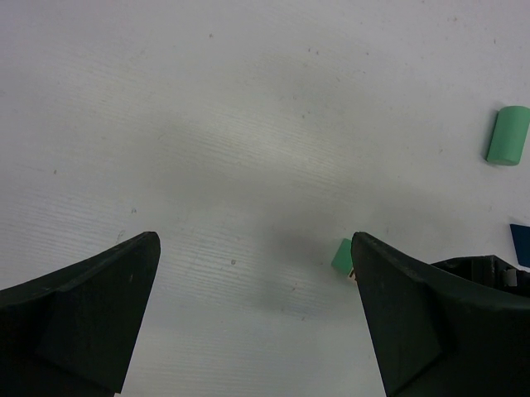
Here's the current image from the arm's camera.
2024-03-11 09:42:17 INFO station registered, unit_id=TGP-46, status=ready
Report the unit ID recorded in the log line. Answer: The unit ID in the log line is TGP-46.
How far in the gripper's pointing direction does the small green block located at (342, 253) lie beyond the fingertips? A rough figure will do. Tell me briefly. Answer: About 83mm, forward only.
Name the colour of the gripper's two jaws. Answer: Black
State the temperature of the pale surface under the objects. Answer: Can't tell from the photo
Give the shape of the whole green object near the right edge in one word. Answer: Cylinder
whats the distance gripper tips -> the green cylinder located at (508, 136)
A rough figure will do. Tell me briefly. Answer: Something like 339mm.
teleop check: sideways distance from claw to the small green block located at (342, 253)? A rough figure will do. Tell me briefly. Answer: I'd say 76mm right.
